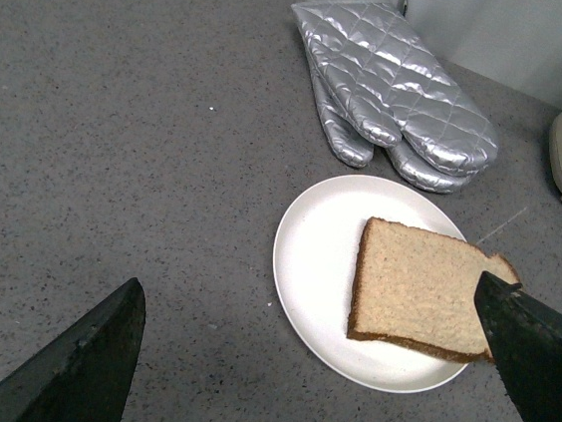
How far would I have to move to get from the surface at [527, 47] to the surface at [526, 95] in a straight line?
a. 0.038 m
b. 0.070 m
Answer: b
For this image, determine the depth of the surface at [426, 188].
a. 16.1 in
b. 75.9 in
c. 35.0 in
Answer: a
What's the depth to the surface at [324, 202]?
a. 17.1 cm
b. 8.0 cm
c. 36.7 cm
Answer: c
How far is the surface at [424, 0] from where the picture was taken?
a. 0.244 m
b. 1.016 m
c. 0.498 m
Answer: c
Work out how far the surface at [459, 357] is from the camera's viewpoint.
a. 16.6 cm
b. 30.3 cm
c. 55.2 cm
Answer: b
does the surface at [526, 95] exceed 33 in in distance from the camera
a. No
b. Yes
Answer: a
